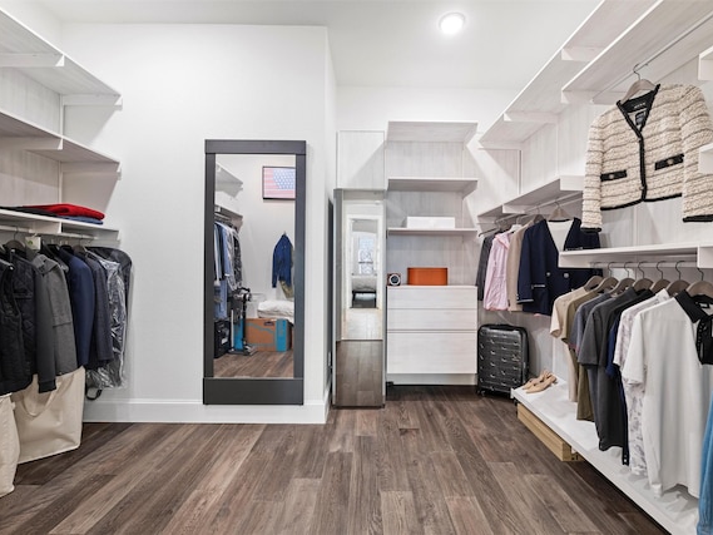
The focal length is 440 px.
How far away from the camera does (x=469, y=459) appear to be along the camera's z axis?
2542mm

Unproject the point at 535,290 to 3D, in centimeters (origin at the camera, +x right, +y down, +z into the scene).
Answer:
(130, 16, 309)

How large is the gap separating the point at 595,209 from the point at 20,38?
326 centimetres

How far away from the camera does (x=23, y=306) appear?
7.74 feet

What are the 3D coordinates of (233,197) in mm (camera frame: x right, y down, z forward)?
(-887, -509, 3194)

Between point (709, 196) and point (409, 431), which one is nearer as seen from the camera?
point (709, 196)

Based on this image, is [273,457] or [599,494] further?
[273,457]

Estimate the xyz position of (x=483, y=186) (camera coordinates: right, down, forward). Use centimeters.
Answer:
(123, -79, 415)

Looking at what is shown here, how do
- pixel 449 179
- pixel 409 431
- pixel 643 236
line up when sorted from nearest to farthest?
pixel 643 236, pixel 409 431, pixel 449 179

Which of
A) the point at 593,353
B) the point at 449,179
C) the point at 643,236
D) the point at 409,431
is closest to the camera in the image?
the point at 593,353

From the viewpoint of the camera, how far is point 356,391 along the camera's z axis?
11.4ft

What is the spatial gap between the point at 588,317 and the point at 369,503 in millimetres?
1376

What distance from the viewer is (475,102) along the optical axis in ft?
13.5

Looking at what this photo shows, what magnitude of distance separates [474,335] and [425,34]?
245cm

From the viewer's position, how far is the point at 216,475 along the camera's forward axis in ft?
7.87

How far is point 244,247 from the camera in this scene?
3199 mm

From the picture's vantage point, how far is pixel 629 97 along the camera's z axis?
2121 mm

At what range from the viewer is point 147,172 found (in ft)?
10.6

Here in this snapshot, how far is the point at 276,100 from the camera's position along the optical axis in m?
3.20

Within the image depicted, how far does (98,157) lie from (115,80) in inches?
24.6

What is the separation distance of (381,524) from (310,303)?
1.62 metres

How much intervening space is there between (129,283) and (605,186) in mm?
3156

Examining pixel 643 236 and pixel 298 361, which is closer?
pixel 643 236
